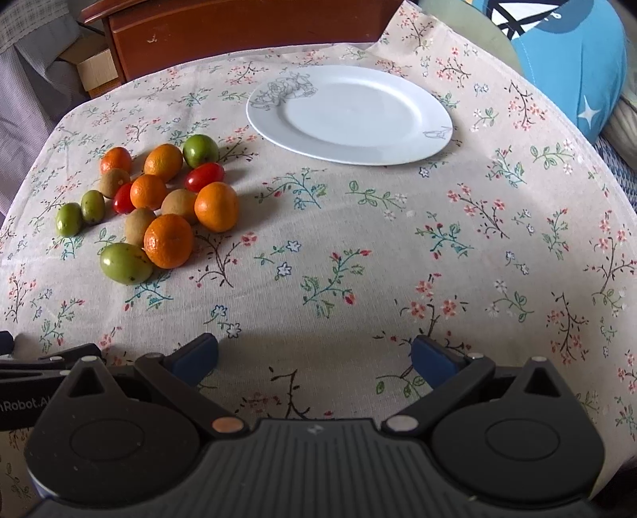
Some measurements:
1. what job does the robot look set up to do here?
Probably picking up the pieces of fruit and putting them on the plate, though nothing is being held yet.
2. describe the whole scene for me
A table covered in a pale cloth with small flowers and vines has a cluster of orange, green, brown and red fruit on the left and an empty white plate toward the back. A dark gripper with two open fingers fills the near edge. Behind the table there's a reddish-brown wooden piece of furniture, a cardboard box on the left and a blue cushion-like item on the right.
3. Is the camera more than 10 centimetres away from the surface at (424, 53)?
yes
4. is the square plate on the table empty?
It's empty, but the plate is round or oval rather than square.
5. the depth at the white plate at (350, 116)? A rough figure will do.
approximately 27 centimetres
